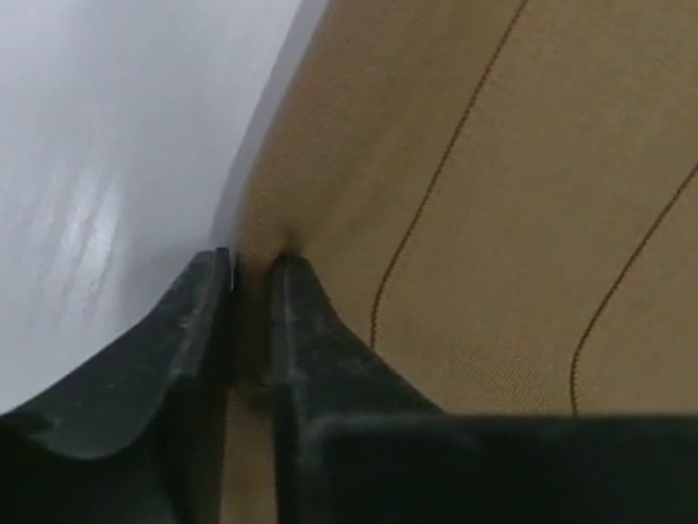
estimated depth of the surface at (x=320, y=60) (m): 0.129
estimated depth of the surface at (x=58, y=260) (m): 0.141
estimated depth of the surface at (x=179, y=387) (m): 0.084
estimated depth of the surface at (x=201, y=281) (m): 0.123
estimated depth of the surface at (x=105, y=336) (m): 0.149
estimated depth of the surface at (x=383, y=15) (m): 0.126
the surface at (x=183, y=115) observed depth (m): 0.133
the surface at (x=179, y=387) → the surface at (x=201, y=281) length (m): 0.040
